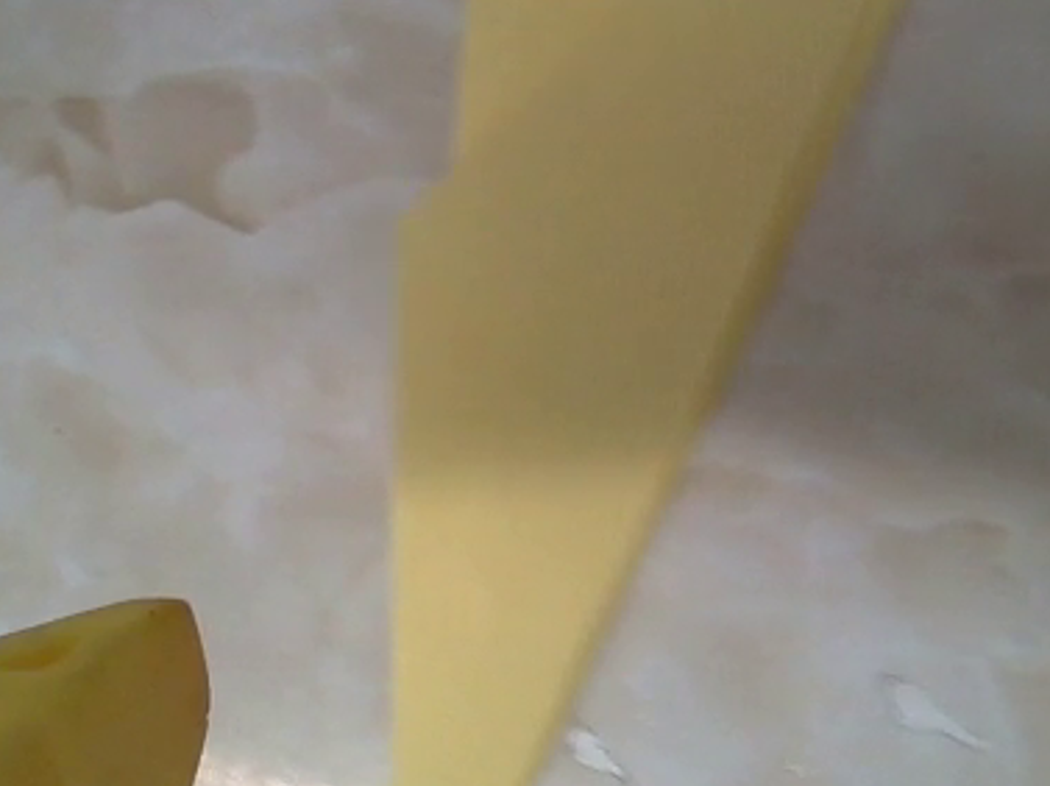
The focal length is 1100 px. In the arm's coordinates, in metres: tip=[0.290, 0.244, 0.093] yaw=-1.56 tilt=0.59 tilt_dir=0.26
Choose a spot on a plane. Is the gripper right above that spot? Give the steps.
Plane: pixel (605, 316)
Where the gripper would land: (722, 527)
Error right in the picture ≈ -0.019 m
Error up in the picture ≈ 0.034 m
Picture right, in the arm's axes = (cos(yaw), sin(yaw)) = (cos(-1.56), sin(-1.56)) = (0.011, -1.000)
Picture up, in the arm's axes = (-sin(yaw), cos(yaw)) = (1.000, 0.011)
Move = error right × picture right + error up × picture up = -0.019 × (0.011, -1.000) + 0.034 × (1.000, 0.011) = (0.034, 0.019) m
New position = tip + move = (0.290, 0.244) + (0.034, 0.019) = (0.324, 0.263) m
Distance to move = √(0.034² + 0.019²) = 0.039 m
Lined up (within 0.02 m)? 0.039 ≥ 0.02, so no
